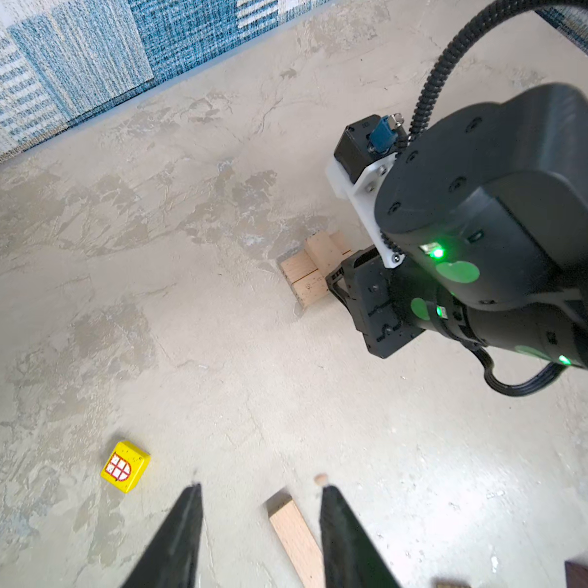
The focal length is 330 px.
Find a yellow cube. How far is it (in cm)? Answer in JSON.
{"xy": [125, 466], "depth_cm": 28.5}
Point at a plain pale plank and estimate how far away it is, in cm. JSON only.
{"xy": [298, 542], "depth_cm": 27.2}
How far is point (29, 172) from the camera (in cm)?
40.5
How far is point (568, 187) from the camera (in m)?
0.094
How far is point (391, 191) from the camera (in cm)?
14.9
